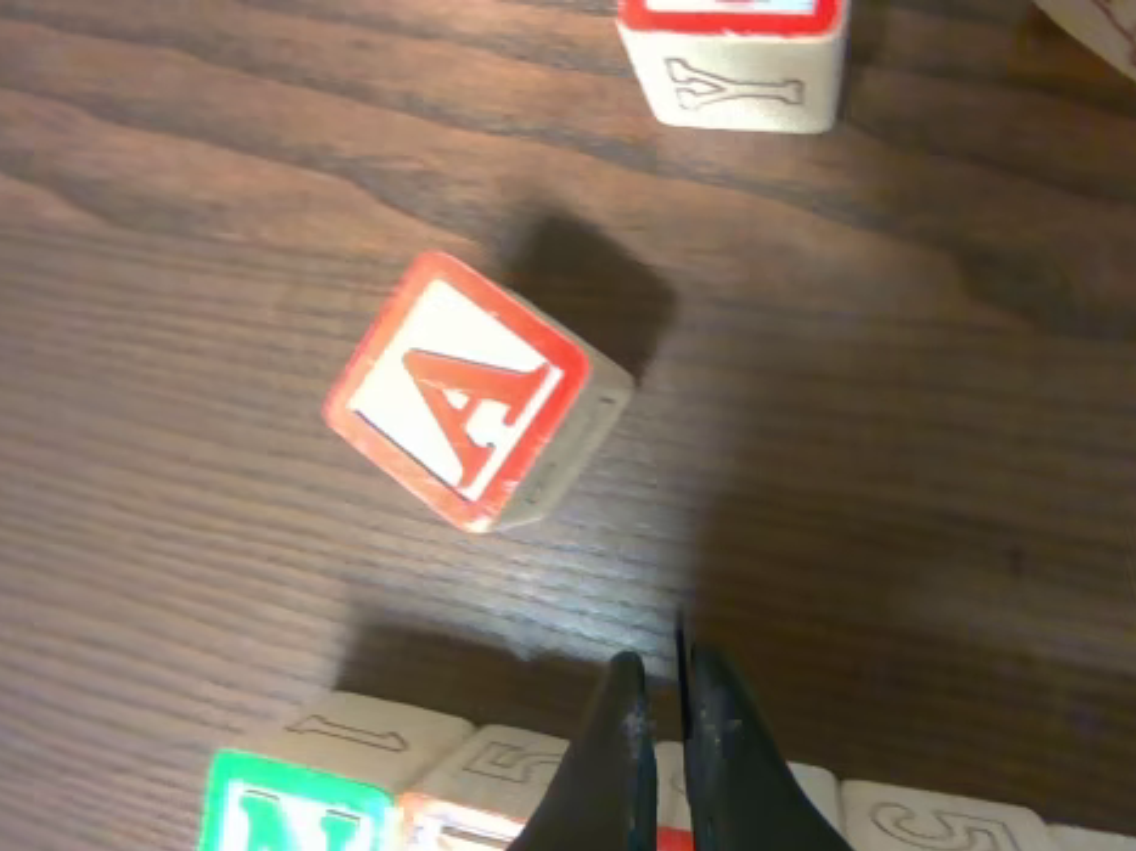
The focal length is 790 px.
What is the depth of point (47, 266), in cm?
16.0
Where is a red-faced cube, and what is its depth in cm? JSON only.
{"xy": [475, 402], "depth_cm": 10.9}
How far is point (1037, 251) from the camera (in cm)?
12.4
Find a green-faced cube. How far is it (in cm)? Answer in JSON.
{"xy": [307, 786], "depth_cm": 11.1}
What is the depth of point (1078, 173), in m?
0.123
